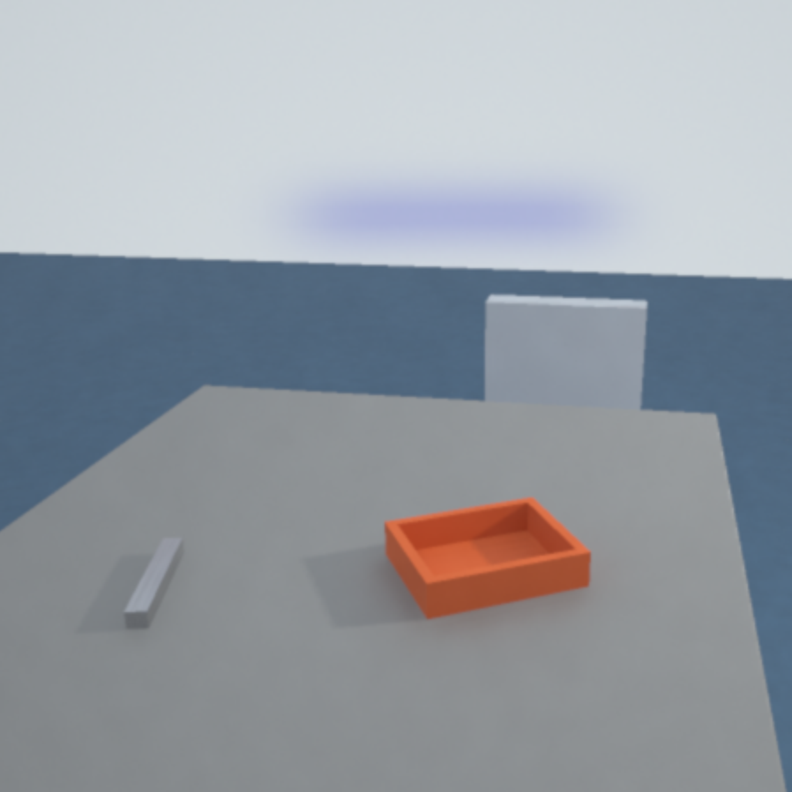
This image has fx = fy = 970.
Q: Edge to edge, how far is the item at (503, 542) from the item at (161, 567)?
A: 15.0cm
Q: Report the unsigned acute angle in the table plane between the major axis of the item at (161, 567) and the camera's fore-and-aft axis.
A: 1 degree
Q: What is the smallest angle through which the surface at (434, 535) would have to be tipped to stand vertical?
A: 0 degrees
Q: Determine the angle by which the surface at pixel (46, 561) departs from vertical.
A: 90 degrees
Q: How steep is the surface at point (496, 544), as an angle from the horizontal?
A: 2 degrees
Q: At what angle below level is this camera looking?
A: 19 degrees
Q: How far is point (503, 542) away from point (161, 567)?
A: 24.7cm
